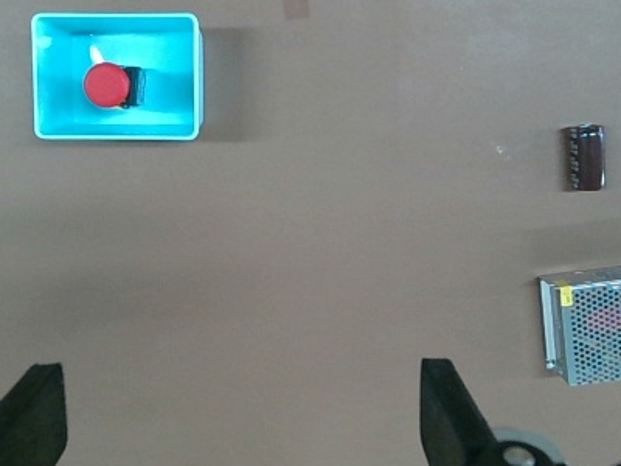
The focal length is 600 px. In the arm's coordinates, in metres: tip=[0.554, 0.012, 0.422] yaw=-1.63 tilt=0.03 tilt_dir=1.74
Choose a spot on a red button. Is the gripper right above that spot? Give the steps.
Red button: pixel (109, 83)
Going straight down, the gripper lands at: (287, 169)
Error right in the image ≈ -0.148 m
Error up in the image ≈ 0.087 m
Image right, in the arm's axes = (cos(yaw), sin(yaw)) = (cos(-1.63), sin(-1.63)) = (-0.059, -0.998)
Image up, in the arm's axes = (-sin(yaw), cos(yaw)) = (0.998, -0.059)
Move = error right · image right + error up · image up = -0.148 · (-0.059, -0.998) + 0.087 · (0.998, -0.059) = (0.096, 0.143) m
Goal = tip + move = (0.554, 0.012) + (0.096, 0.143) = (0.650, 0.155) m
Distance to move = √(0.096² + 0.143²) = 0.172 m
Lined up (within 0.02 m)? 0.172 ≥ 0.02, so no
